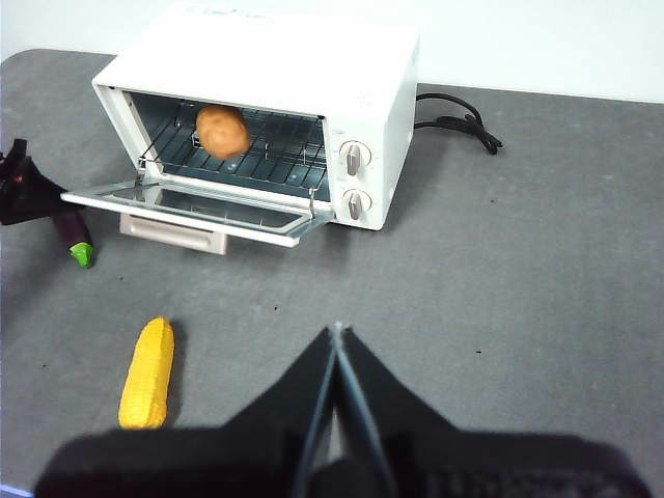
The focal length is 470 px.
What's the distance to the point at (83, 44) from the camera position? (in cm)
Approx. 99.9 cm.
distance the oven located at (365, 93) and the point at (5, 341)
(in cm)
Approx. 52.2 cm.
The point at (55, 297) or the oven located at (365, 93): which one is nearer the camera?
The oven located at (365, 93).
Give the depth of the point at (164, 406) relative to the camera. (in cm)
Approx. 49.5 cm.
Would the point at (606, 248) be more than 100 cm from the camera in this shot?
No.
